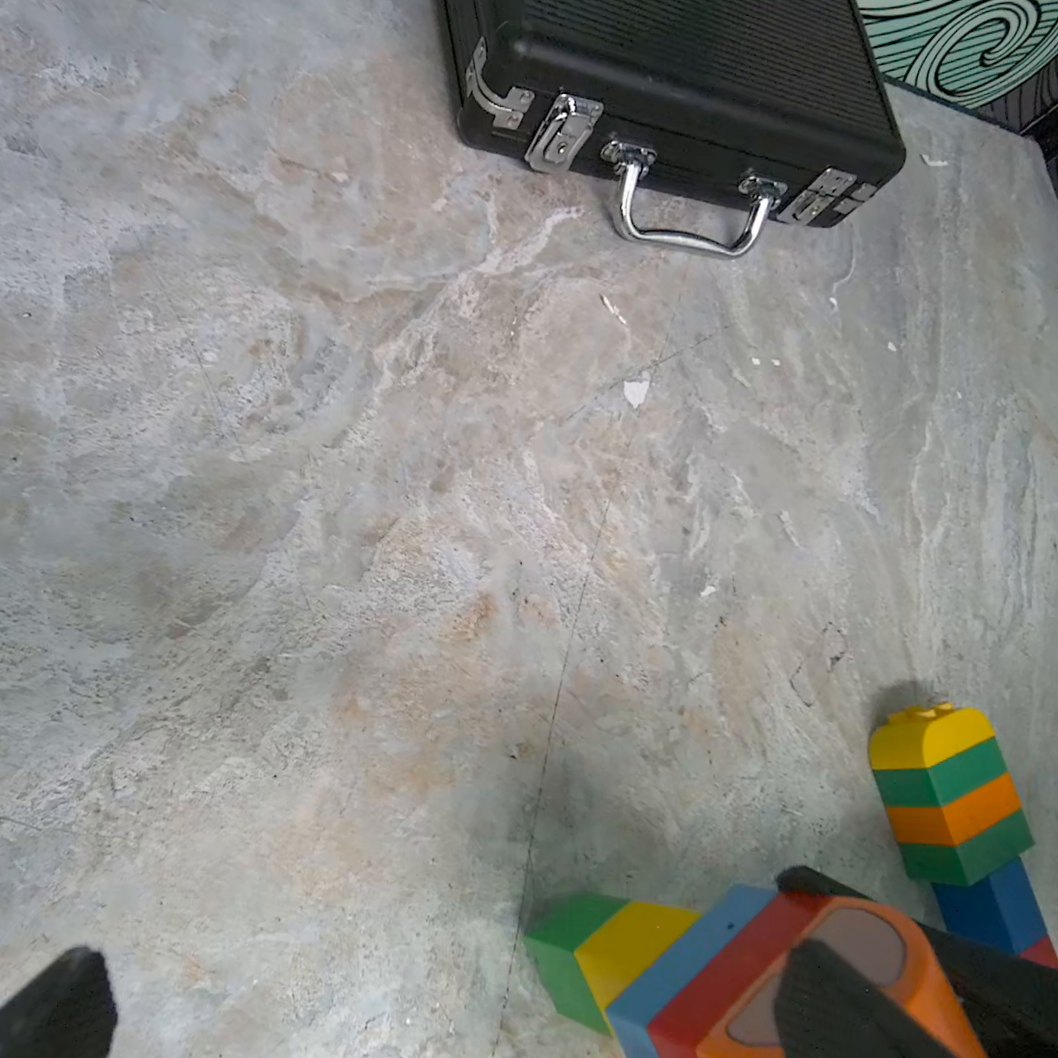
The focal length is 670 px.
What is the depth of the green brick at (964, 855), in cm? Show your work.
Actual size ≈ 7.1 cm
Endpoints: (907, 872), (1032, 837)
Size in the image = sqrt((1032 - 907)^2 + (872 - 837)^2) = 130 px
Depth = focal length * actual size / size in the image = 670 * 7.1 / 130 = 36.6 cm
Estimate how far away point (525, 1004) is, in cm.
27.6
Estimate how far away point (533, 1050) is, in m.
0.273
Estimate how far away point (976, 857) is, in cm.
34.9
